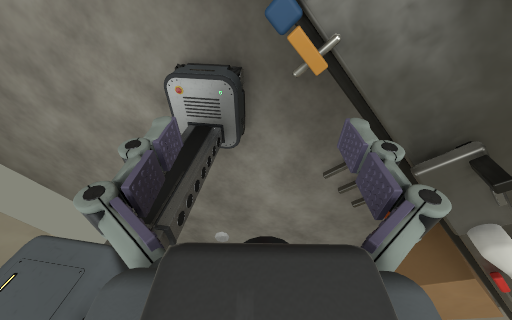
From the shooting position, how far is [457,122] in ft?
1.403

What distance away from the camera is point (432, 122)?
17.14 inches

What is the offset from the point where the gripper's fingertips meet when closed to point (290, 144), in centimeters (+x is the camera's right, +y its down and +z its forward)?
(25.4, -9.6, 141.2)

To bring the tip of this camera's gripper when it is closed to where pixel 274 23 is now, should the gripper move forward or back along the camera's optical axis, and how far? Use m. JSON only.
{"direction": "forward", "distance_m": 0.211}

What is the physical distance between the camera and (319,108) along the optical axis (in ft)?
4.394

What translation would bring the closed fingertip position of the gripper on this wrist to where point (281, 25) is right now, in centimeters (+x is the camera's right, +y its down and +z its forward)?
(4.0, -20.6, 21.0)

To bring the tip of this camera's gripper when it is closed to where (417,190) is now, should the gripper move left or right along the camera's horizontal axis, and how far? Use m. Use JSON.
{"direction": "right", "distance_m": 0.063}

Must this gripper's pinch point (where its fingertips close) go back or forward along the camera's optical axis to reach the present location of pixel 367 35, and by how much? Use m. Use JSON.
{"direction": "forward", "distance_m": 0.217}

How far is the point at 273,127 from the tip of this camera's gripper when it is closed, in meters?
1.362

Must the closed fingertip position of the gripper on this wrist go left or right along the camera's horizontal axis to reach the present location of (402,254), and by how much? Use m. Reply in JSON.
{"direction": "right", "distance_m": 0.049}

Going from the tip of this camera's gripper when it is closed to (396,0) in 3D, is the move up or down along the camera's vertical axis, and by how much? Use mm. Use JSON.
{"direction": "up", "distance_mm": 227}

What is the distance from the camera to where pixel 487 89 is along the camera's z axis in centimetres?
38.2

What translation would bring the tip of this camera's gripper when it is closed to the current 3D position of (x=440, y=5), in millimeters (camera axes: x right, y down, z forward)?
(279, -217, 180)

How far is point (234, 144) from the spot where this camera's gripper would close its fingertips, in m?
1.185

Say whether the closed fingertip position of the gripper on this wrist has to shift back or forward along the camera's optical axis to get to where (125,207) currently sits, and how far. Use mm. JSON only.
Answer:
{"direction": "back", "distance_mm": 60}

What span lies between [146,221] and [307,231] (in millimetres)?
1863

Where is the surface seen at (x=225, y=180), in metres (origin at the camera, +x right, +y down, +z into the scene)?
(-0.280, 0.188, 1.911)

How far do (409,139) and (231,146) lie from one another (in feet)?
3.266

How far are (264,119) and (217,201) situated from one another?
3.560ft

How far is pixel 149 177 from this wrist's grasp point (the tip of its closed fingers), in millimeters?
72
